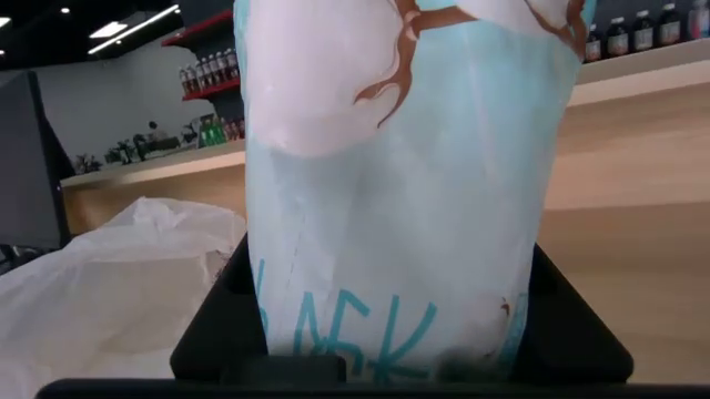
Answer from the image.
Depth comparison between point <665, 255> and point <206, 83>: which is farther? Tell me briefly.
point <206, 83>
From the viewpoint of this shot, is point <648, 357> under 40 cm away? Write 1 for yes and 0 for no.
1
Need depth of point <686, 192> from the camera. Tell me briefly.
Estimated at 42.1 cm.
Please tell me the depth of point <237, 232> as seen from the camera. Tell me briefly.
Maybe 51.1 cm.
